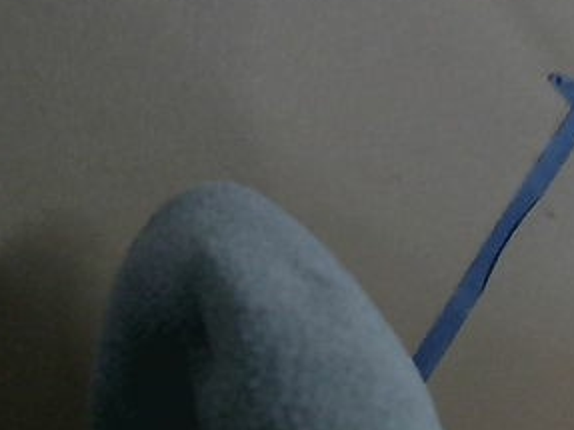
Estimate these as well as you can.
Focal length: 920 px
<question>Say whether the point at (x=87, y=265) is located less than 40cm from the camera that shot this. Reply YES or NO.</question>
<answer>YES</answer>
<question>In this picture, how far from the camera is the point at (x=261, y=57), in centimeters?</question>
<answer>25</answer>
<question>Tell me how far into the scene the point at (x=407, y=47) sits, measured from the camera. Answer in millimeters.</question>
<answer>269</answer>
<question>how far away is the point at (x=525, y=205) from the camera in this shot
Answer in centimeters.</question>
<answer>30</answer>
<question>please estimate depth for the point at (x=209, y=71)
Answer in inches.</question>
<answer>9</answer>
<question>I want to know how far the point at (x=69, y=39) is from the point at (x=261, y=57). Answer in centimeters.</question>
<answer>5</answer>
